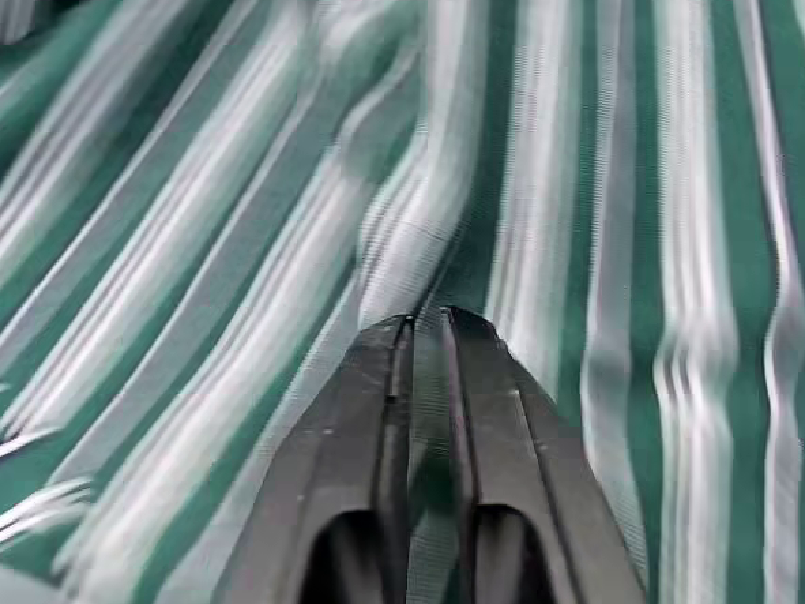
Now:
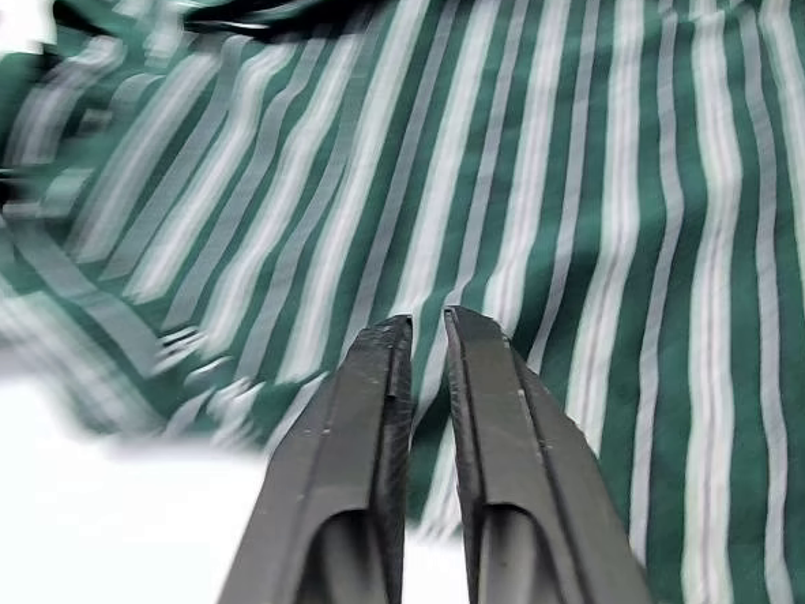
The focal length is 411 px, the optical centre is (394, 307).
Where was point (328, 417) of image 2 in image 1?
on the gripper
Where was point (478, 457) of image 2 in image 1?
on the gripper
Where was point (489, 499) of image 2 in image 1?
on the gripper
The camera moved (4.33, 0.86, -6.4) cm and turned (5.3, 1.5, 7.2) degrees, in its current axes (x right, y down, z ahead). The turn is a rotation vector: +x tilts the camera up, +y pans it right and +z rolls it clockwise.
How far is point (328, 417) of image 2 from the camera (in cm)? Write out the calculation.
Same point in image 1: it moves with the camera, so can't triangulate
Depth by eye ~ 6.4 cm
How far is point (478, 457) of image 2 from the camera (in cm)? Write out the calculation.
Same point in image 1: it moves with the camera, so can't triangulate
Depth by eye ~ 5.8 cm
